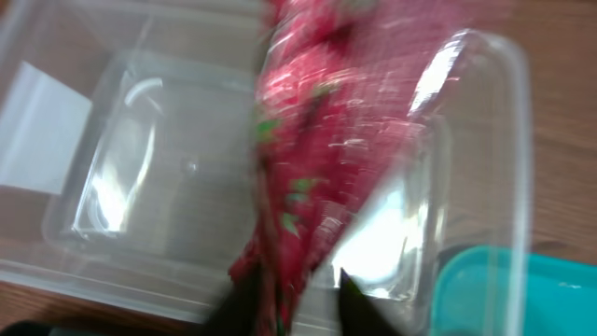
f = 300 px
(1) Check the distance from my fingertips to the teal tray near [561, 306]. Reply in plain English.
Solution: The straight-line distance between the gripper tips and the teal tray near [561, 306] is 270 millimetres.
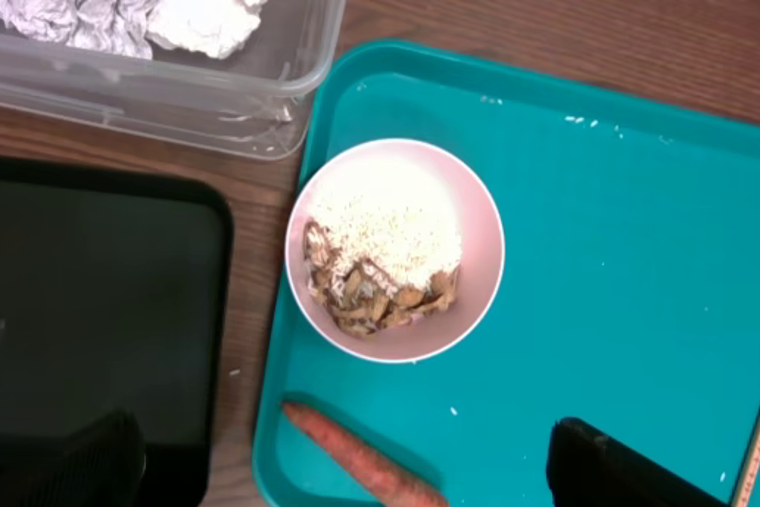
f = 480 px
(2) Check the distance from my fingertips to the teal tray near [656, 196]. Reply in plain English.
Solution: The straight-line distance between the gripper tips and the teal tray near [656, 196] is 325 millimetres.
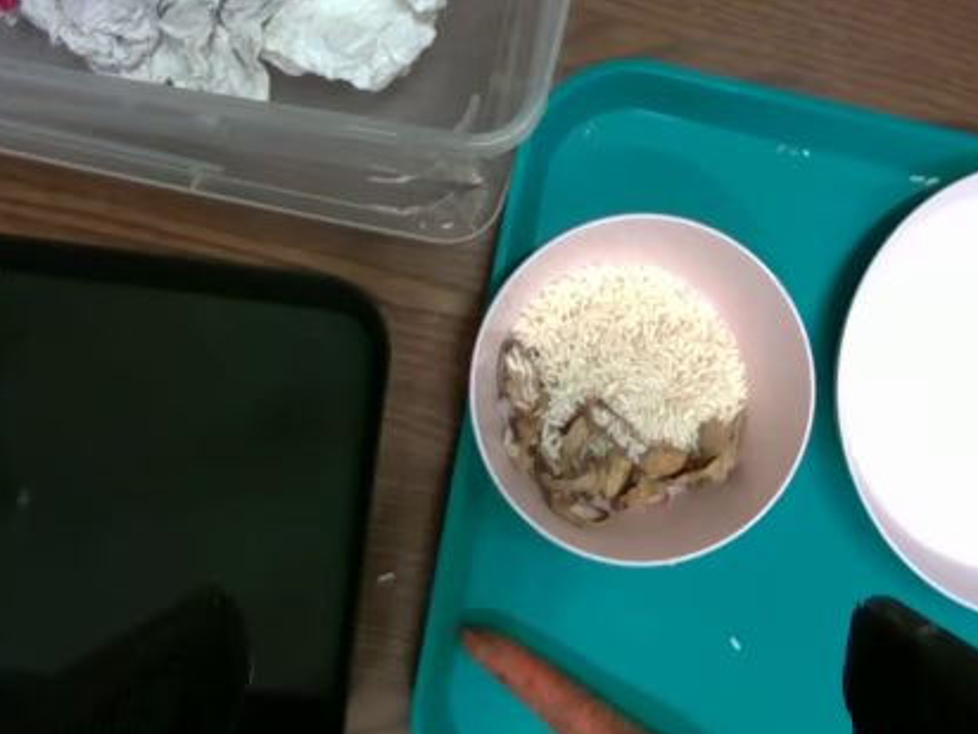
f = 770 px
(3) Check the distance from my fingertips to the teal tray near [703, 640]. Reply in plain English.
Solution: The straight-line distance between the gripper tips and the teal tray near [703, 640] is 240 millimetres.
